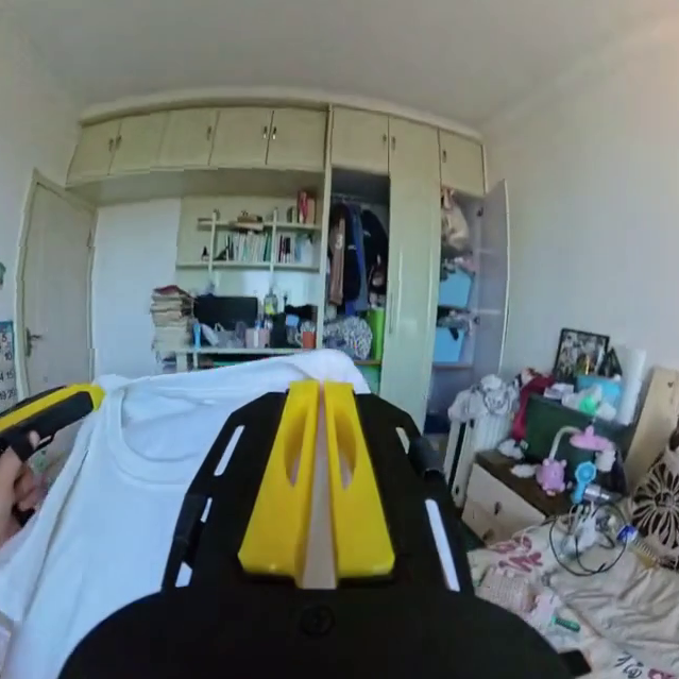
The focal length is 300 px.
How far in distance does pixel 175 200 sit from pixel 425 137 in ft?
6.677

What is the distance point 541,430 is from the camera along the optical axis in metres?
1.106

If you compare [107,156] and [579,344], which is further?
[107,156]

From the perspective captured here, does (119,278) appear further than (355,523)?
Yes

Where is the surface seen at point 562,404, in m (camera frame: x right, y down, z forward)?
(0.933, 0.229, 1.025)

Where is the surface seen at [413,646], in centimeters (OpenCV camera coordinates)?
(1.4, 5.1, 3.2)

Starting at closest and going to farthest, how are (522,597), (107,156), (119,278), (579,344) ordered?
1. (522,597)
2. (579,344)
3. (107,156)
4. (119,278)

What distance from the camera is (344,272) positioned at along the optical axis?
2.005 m

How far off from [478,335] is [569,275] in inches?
33.91

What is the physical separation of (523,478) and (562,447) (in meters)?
0.212

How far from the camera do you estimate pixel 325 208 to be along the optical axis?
1.918 m

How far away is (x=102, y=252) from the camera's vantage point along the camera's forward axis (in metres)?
2.106

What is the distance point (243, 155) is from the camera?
1.839 m

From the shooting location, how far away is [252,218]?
7.193 feet

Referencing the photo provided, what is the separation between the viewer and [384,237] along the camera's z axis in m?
2.073

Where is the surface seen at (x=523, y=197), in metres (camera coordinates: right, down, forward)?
(1.186, -0.961, 1.654)

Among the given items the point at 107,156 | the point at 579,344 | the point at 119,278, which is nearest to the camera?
the point at 579,344

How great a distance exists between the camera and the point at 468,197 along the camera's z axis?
6.692 feet

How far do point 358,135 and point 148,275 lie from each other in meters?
1.959

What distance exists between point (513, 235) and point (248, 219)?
1.904m

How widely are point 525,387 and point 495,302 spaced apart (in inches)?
32.99

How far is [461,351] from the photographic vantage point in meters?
2.243

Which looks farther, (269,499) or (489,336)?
(489,336)
